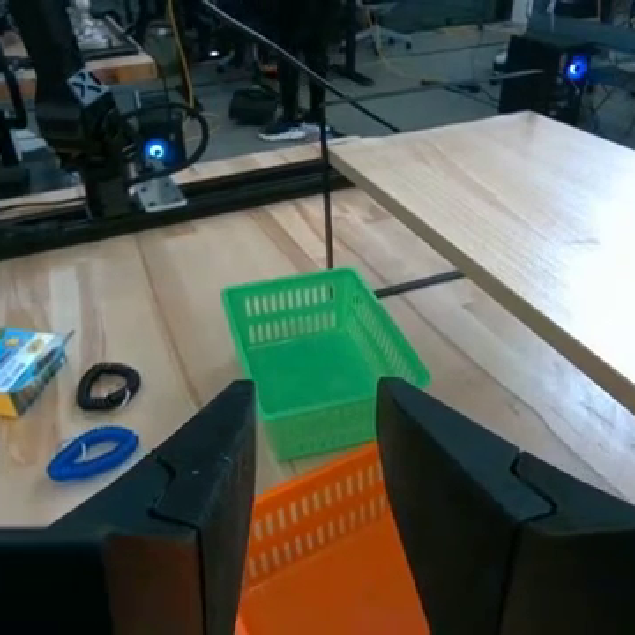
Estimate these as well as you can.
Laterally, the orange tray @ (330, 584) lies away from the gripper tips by 2 cm right.
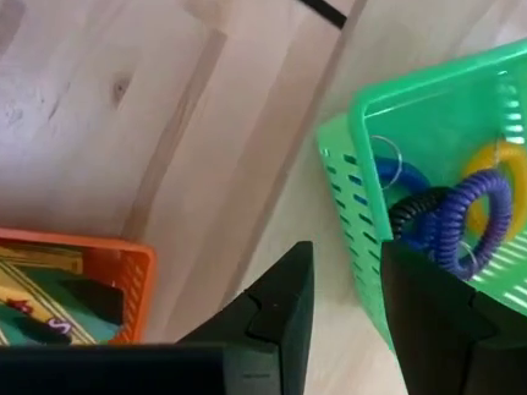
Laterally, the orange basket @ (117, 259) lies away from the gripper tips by 14 cm left.
